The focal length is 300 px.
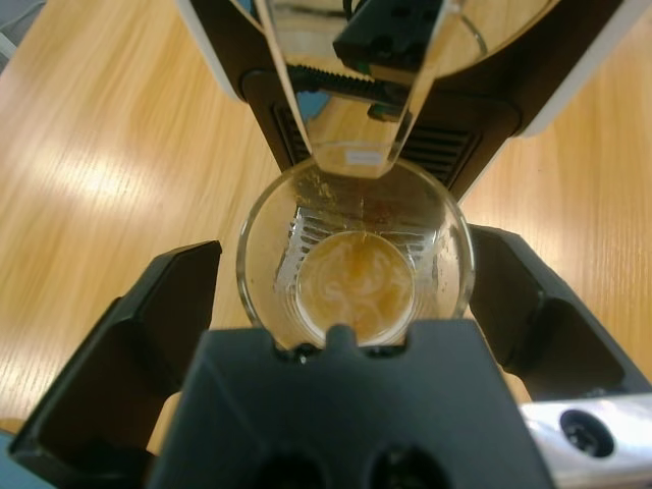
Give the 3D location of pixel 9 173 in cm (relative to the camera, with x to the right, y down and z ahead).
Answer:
(-26.5, -7.4, 23.9)

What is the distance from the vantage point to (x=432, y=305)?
102mm

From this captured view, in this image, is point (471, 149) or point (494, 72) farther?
point (471, 149)

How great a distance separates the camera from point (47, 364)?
7.79 inches

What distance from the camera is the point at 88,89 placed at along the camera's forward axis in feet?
0.84

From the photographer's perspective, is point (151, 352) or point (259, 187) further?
point (259, 187)

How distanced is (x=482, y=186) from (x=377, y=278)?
0.470ft

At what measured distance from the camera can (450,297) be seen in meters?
0.10

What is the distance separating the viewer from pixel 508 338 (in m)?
0.09

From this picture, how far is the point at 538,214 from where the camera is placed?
0.20 meters

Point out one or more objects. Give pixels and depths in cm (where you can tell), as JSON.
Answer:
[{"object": "clear glass", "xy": [357, 260]}, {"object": "coffee", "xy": [356, 286], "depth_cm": 11.4}]

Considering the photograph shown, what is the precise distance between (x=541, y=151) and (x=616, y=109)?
0.07m

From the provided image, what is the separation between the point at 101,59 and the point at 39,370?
262mm

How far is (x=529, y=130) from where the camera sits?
0.295 ft

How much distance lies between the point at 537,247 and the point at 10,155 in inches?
16.32

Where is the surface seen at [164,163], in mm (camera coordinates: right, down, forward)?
(-129, -77, 231)

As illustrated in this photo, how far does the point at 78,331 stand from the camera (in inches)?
7.96

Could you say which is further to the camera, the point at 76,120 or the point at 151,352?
the point at 76,120
